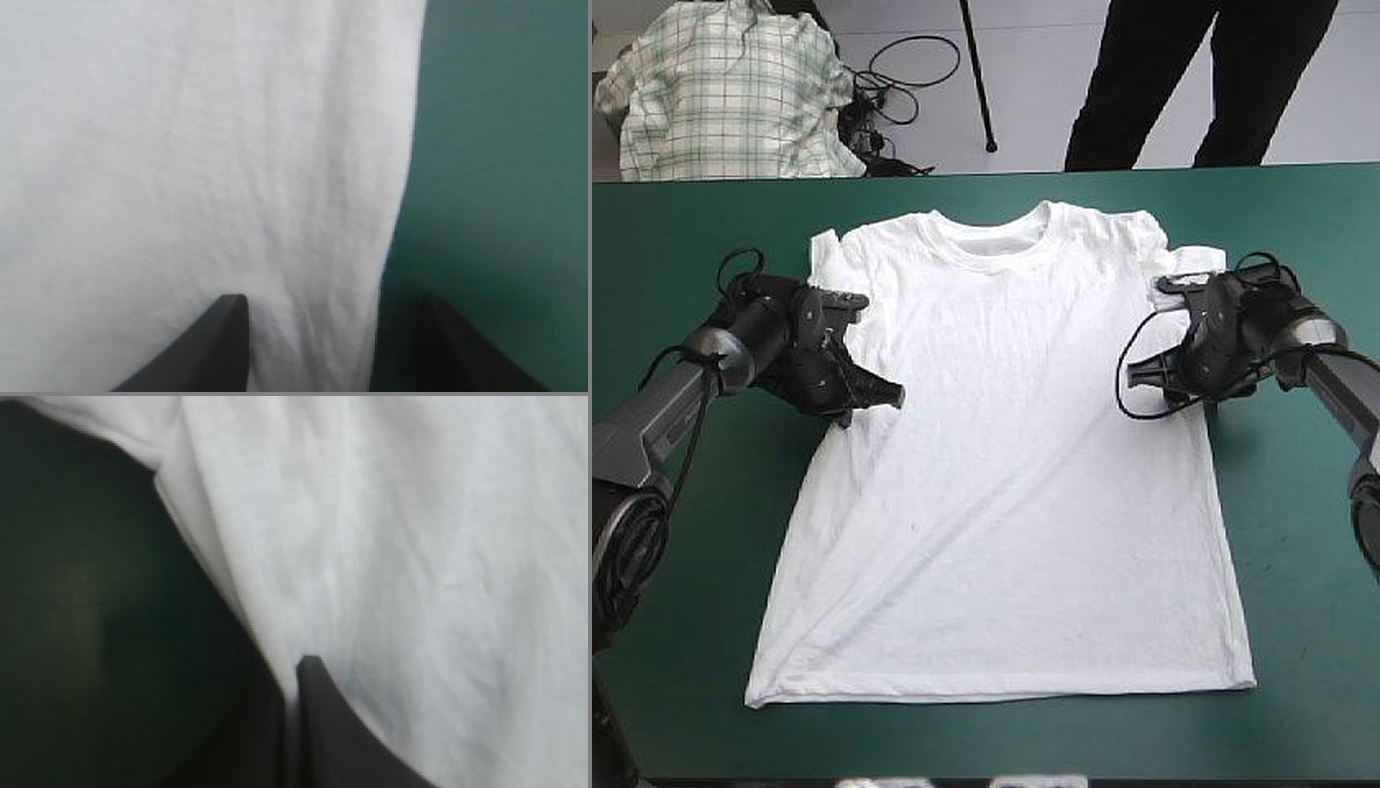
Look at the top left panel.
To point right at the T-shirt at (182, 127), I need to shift 1.3 inches to the left and 1.9 inches up.
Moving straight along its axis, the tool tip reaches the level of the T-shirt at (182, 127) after 0.3 inches.
